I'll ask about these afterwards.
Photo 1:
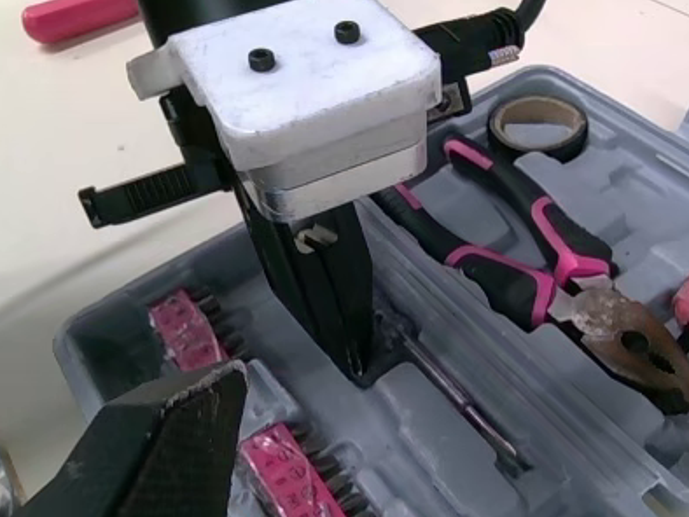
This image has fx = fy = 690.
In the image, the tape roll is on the right.
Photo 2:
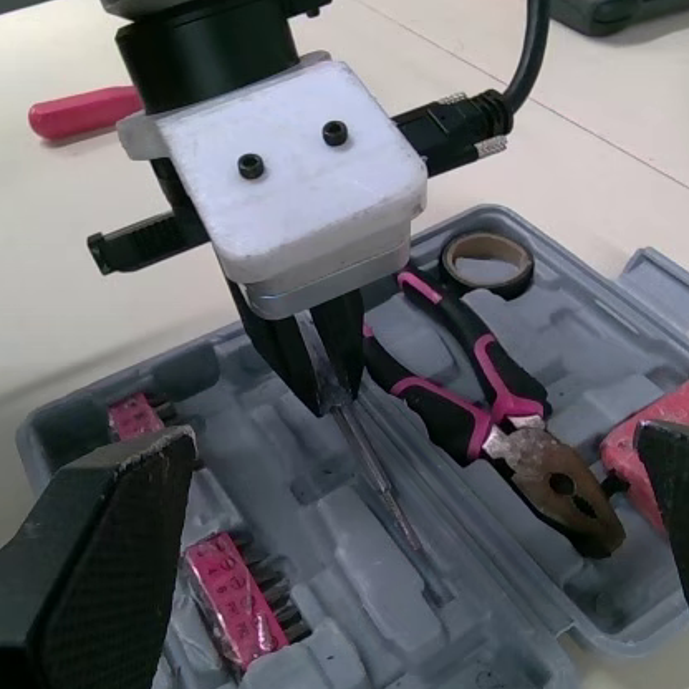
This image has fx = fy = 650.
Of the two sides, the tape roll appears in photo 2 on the right.
